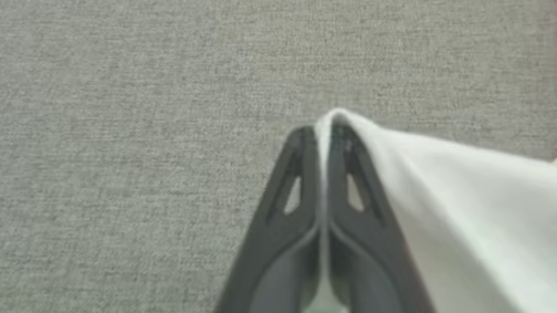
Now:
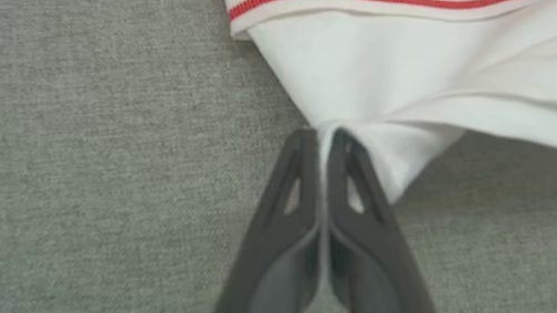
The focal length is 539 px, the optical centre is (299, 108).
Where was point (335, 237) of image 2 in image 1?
on the gripper
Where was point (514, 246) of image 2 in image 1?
out of view
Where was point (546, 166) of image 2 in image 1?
out of view
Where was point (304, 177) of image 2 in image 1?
on the gripper
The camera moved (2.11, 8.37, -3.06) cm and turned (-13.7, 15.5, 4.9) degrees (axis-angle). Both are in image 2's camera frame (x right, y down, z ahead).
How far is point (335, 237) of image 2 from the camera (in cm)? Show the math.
In image 1: it moves with the camera, so can't triangulate
Depth ≈ 8.0 cm
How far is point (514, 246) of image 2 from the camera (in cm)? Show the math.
In image 1: out of view, so can't triangulate
Depth ≈ 15.3 cm
